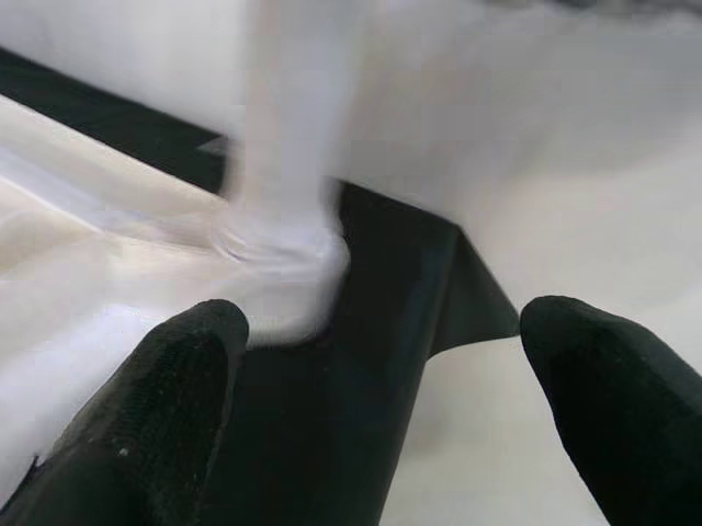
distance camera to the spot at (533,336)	3.7 inches.
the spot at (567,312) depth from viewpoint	3.4 inches.
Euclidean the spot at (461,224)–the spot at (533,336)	12.4 inches.
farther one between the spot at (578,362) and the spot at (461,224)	The spot at (461,224).
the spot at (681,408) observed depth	2.4 inches.
